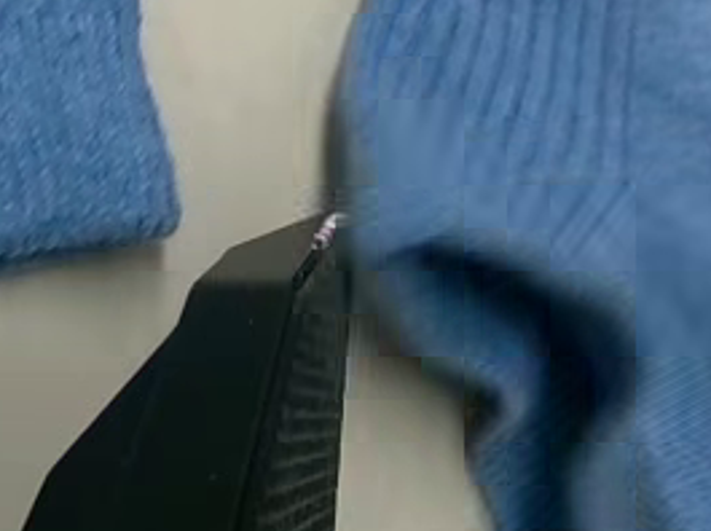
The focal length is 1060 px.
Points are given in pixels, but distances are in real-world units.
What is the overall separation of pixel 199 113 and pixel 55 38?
0.018m

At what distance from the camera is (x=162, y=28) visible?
0.107 m

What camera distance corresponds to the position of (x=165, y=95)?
106 mm

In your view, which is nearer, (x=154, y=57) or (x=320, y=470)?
(x=320, y=470)

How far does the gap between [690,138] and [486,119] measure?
0.035 meters

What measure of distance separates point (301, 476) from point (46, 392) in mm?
32

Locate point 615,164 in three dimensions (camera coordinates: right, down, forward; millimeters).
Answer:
(33, -13, 130)

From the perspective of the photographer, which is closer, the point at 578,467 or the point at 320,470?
the point at 320,470

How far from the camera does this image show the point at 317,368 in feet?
0.269

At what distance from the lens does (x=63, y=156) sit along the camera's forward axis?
93mm

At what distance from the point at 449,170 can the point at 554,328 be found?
22 millimetres

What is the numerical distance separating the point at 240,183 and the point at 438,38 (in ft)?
0.101

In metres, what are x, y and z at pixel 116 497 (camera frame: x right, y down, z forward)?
(-0.014, 0.013, 0.064)

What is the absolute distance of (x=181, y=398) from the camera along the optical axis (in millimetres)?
70

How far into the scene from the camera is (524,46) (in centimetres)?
12.6

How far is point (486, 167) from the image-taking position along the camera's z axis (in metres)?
0.117

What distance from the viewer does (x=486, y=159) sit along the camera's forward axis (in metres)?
0.117

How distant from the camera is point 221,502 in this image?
0.063 meters

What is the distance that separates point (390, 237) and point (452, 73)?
0.024 m

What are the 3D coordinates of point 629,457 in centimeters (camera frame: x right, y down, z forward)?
(3.2, 2.2, 12.1)
